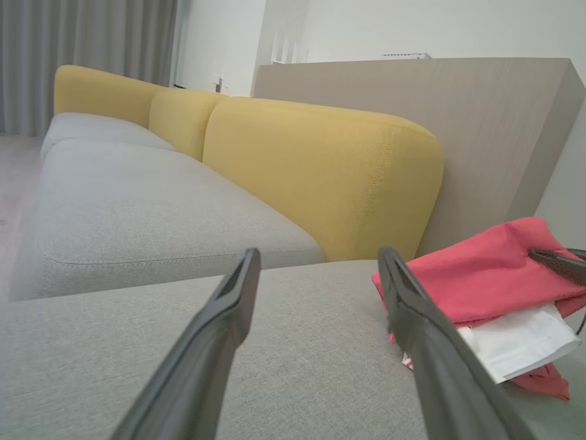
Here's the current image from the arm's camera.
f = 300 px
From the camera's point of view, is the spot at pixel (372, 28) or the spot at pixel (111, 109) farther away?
It's the spot at pixel (111, 109).
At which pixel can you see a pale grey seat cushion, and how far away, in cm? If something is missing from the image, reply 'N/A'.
(140, 208), 60.2 centimetres
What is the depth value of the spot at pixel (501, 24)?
I'd say 95.3 centimetres.
